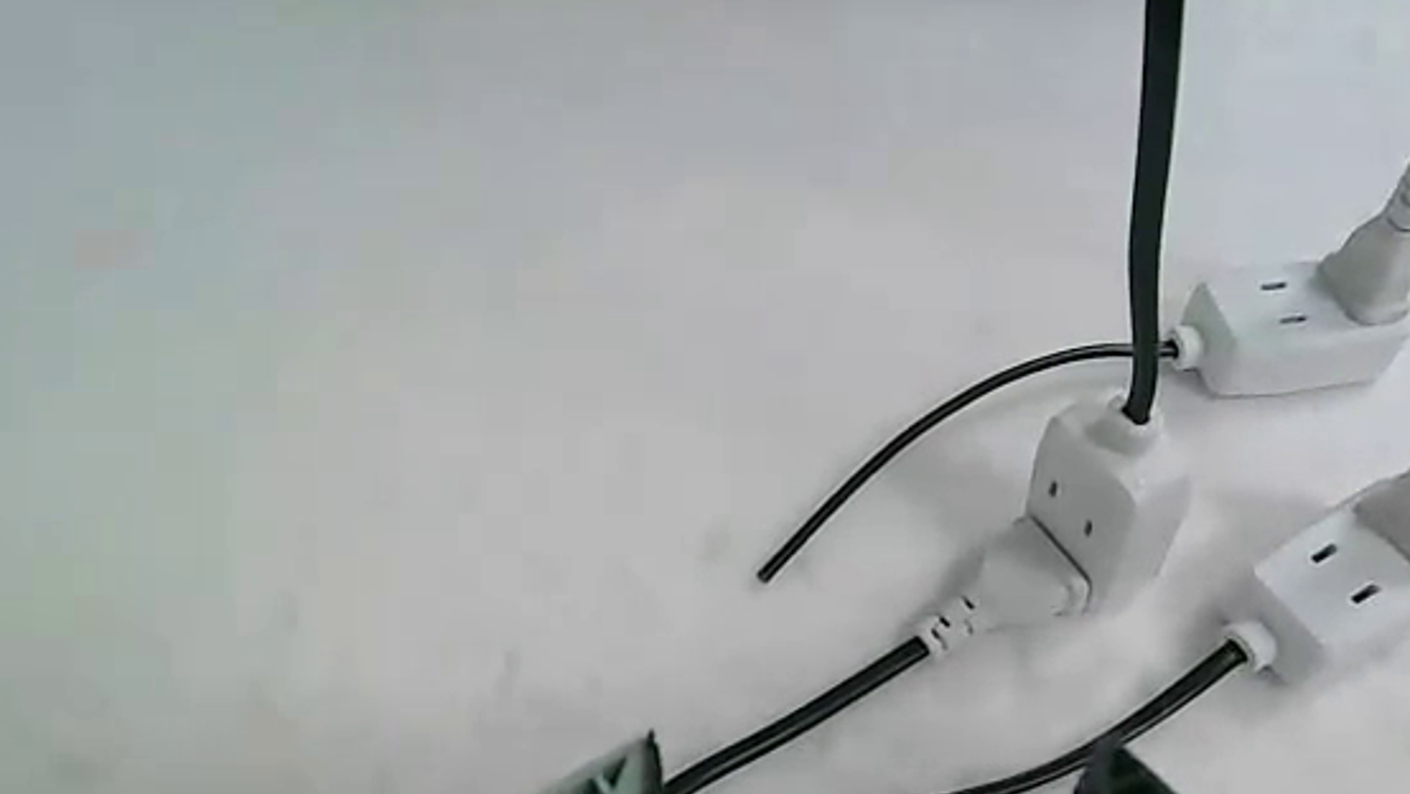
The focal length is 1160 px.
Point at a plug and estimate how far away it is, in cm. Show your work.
Pixel: (1108, 492)
Opposite edges: (1049, 536), (1177, 453)
Size in the image = √((1177 − 1049)² + (536 − 453)²) = 153 px
Actual size ≈ 3.1 cm
Distance = focal length × actual size / size in the image = 1160 × 3.1 / 153 = 23.5 cm
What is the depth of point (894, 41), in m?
0.303
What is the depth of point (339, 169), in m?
0.284
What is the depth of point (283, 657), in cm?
23.0
